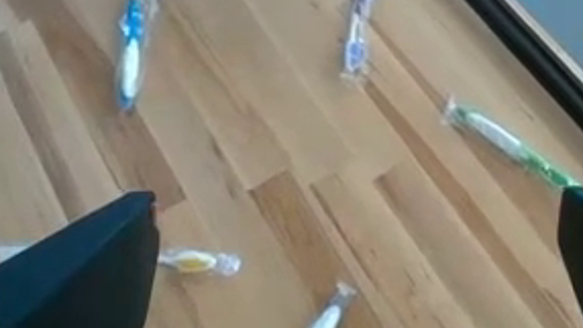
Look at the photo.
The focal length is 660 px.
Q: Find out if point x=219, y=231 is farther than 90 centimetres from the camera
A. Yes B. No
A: B. No
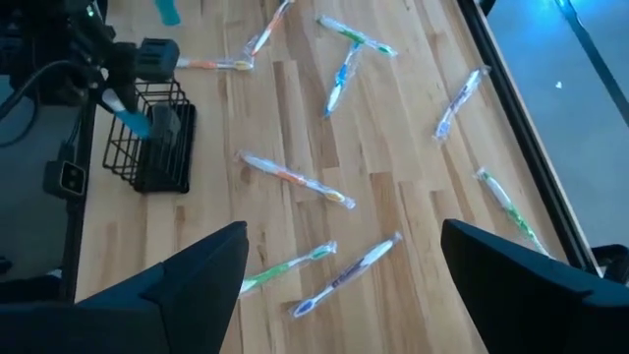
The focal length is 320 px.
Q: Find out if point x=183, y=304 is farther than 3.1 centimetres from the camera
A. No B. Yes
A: B. Yes
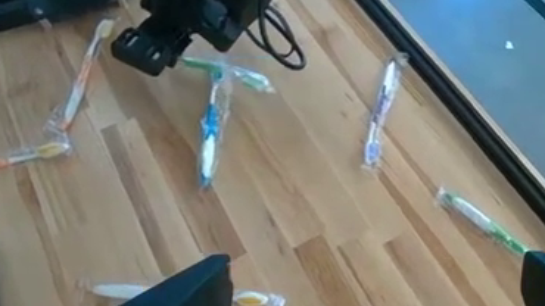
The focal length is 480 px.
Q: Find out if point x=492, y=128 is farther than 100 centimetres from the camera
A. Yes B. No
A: B. No
